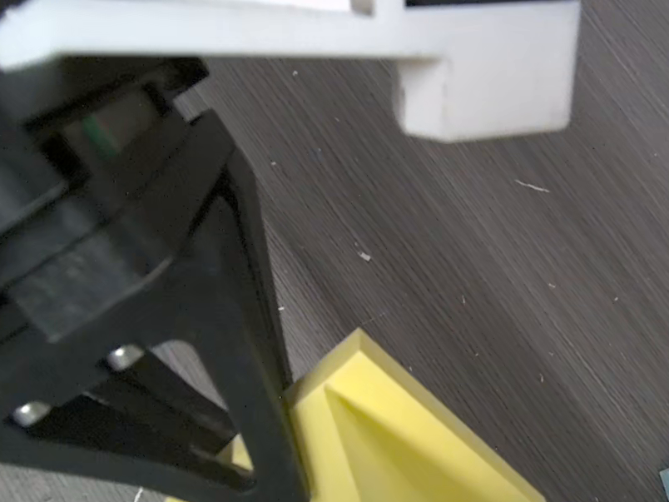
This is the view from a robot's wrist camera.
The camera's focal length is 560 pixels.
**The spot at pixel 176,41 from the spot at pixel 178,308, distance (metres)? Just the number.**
0.041

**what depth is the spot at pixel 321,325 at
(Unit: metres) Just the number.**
0.305

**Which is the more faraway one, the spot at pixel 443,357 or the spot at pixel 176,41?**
spot at pixel 443,357

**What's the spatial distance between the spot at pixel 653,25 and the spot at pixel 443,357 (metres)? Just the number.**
0.282

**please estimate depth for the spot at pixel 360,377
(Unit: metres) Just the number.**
0.132

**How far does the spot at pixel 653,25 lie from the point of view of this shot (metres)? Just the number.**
0.386

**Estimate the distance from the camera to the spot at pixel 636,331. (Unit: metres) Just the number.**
0.309

